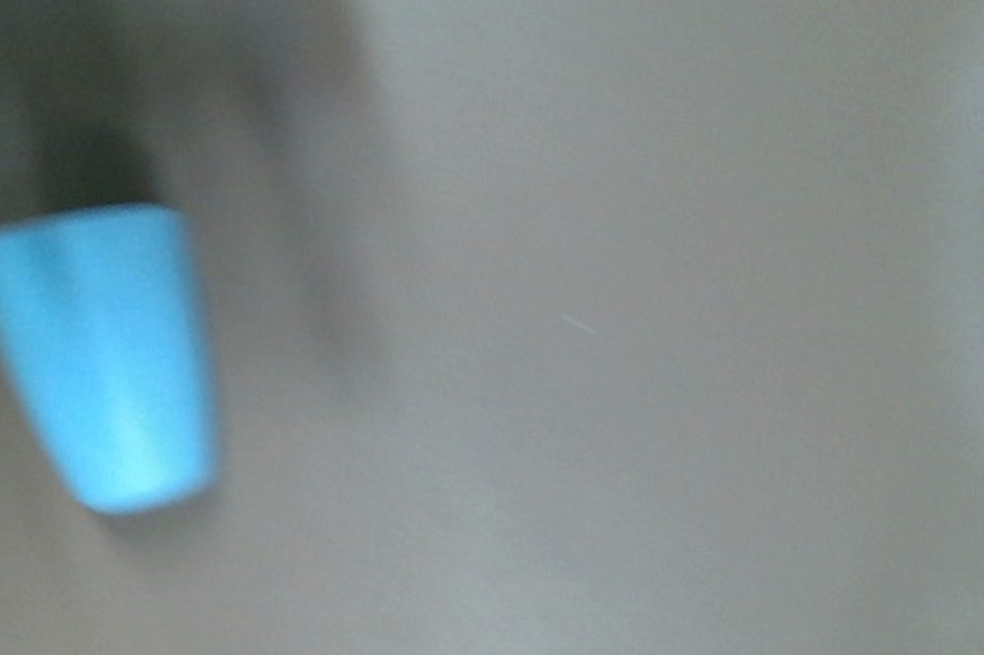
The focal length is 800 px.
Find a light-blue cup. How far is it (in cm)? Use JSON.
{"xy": [91, 295], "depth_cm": 28.6}
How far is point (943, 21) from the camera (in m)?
0.365
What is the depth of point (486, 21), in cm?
34.7
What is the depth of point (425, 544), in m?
0.362
